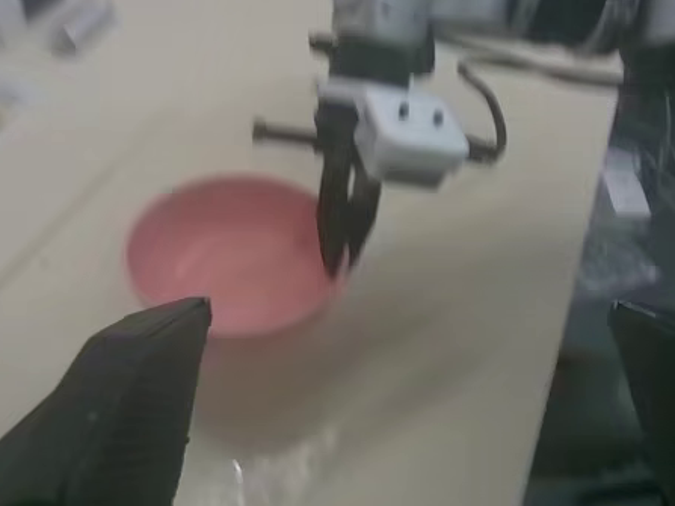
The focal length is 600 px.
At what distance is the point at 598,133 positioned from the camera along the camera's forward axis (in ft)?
1.738

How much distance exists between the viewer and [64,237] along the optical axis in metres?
0.445

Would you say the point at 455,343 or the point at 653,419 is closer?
the point at 653,419

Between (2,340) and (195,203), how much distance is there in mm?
154

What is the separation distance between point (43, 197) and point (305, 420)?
0.274m

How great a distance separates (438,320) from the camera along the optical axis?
40.6cm

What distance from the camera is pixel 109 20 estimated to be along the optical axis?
607mm

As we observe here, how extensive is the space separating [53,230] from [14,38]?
9.80 inches

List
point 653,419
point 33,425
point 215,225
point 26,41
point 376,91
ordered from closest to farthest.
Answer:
point 33,425 → point 653,419 → point 376,91 → point 215,225 → point 26,41

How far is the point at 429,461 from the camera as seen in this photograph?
0.353 metres

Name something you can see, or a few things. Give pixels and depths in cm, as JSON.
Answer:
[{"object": "bowl", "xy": [227, 256], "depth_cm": 41.2}]

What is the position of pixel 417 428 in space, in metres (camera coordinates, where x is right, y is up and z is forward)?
(0.050, -0.109, 0.364)

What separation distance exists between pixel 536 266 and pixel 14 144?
43.0cm

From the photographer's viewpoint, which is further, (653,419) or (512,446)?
(512,446)

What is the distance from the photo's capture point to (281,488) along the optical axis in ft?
1.121

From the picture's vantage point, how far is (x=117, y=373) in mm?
69

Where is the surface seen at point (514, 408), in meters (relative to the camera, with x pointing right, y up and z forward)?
(0.113, -0.100, 0.375)

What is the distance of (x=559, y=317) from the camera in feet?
1.370
